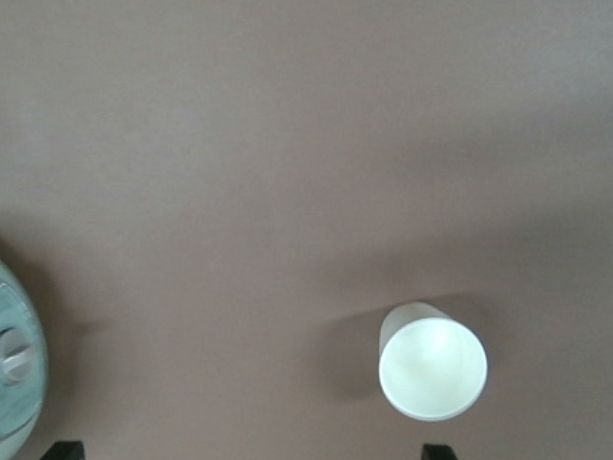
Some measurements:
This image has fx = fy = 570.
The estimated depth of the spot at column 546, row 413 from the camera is 498 mm.
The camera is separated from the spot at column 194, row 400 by 497 mm.
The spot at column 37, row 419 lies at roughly 500 mm from the camera.
